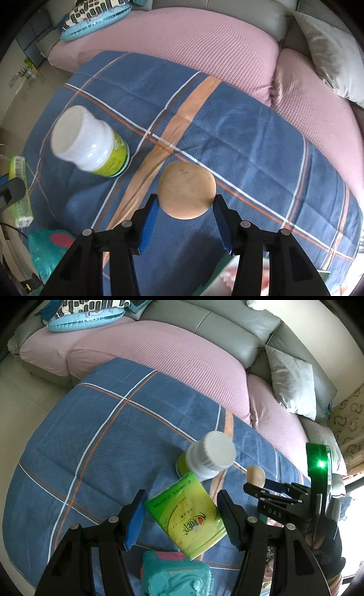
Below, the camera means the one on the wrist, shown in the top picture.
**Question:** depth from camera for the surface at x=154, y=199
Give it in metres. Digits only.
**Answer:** 0.105

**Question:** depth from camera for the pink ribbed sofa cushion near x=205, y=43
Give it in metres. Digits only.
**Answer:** 0.259

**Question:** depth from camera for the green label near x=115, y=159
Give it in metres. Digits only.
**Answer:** 0.137

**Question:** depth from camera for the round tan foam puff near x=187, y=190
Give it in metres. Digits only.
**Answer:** 0.106

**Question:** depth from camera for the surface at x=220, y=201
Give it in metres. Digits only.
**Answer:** 0.100

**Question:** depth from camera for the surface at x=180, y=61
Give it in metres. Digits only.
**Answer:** 0.245

